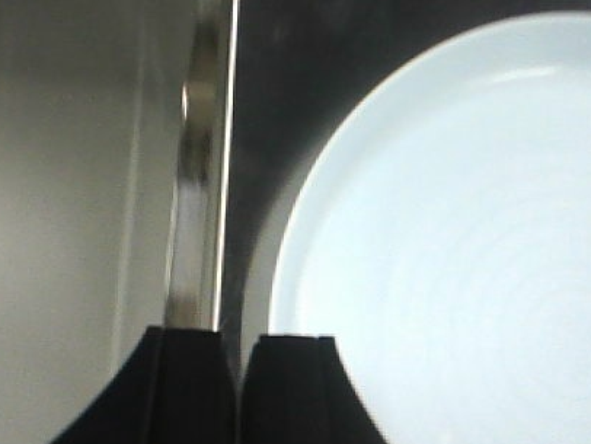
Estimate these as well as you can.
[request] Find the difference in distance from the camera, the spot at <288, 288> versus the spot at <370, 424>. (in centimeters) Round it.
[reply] 10 cm
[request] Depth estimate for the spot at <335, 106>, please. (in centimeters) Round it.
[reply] 21 cm
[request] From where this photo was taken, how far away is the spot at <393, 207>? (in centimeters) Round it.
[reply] 21 cm
